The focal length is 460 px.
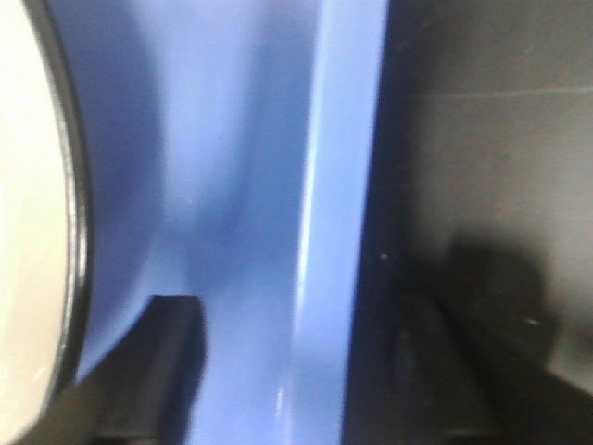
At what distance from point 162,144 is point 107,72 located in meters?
0.03

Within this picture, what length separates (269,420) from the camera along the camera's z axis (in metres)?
0.14

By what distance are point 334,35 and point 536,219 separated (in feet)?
0.22

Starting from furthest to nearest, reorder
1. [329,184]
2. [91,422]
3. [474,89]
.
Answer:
[474,89], [329,184], [91,422]

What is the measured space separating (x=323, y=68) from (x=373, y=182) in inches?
1.74

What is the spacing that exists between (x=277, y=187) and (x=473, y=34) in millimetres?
64

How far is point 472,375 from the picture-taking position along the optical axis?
0.273ft

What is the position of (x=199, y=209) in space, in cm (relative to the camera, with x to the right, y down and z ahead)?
(-2.8, 0.0, 13.5)

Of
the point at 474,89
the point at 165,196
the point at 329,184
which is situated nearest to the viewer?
the point at 329,184

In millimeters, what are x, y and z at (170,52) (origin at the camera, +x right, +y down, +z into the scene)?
(-35, -44, 130)

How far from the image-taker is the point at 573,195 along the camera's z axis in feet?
0.35

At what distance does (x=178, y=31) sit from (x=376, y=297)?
0.302ft

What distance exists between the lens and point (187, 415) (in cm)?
8.8

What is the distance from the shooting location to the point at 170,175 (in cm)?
13.4

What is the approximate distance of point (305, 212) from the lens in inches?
3.63

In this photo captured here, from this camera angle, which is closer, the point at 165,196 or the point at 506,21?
the point at 506,21

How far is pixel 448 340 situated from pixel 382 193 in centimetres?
4.4

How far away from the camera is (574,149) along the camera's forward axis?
106 millimetres

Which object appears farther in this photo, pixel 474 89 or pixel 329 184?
pixel 474 89

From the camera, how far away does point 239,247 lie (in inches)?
5.35

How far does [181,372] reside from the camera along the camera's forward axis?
0.266ft

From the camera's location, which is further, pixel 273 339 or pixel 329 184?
pixel 273 339

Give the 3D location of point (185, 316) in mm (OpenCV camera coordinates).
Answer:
(-22, 22, 92)
